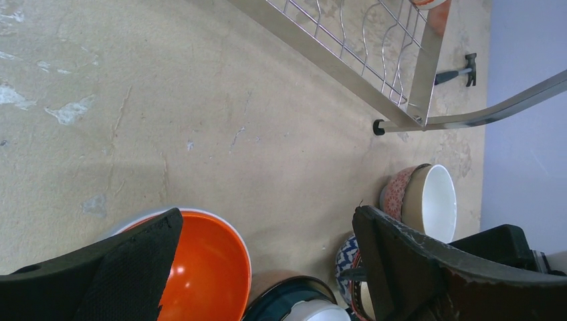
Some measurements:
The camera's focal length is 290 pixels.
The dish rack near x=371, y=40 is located 13.4 inches from the end effector's fingertips.
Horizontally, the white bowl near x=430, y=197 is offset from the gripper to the right.
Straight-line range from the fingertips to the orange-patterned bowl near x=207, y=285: 4.6 inches.
